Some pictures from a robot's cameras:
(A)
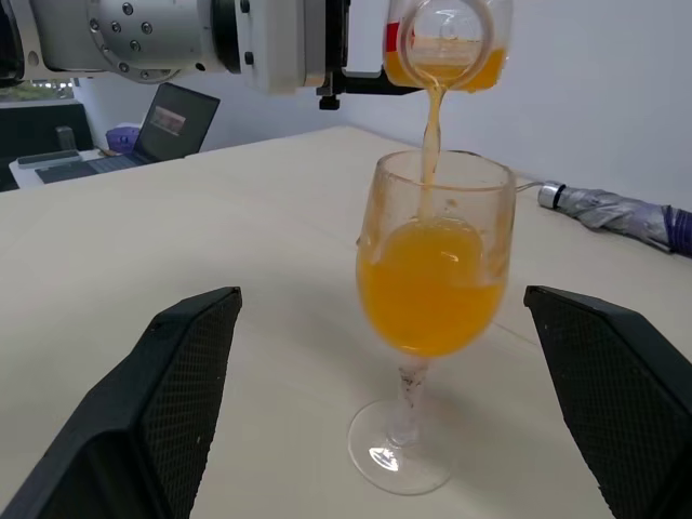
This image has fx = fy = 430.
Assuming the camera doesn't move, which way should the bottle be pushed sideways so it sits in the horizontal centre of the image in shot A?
left
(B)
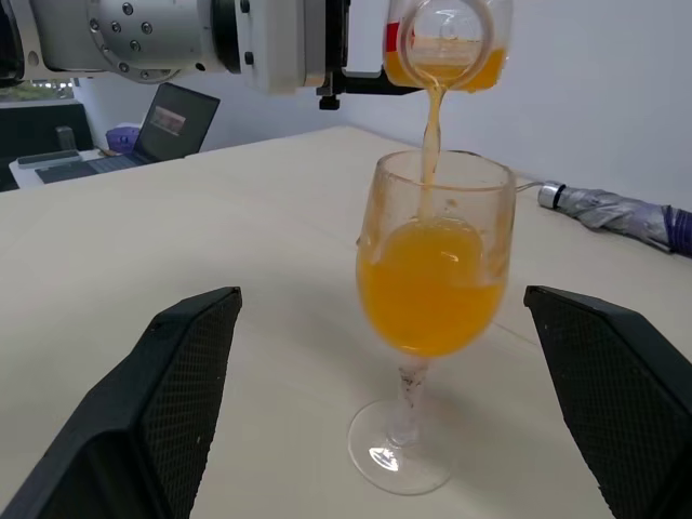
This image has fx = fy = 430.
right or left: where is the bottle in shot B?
right
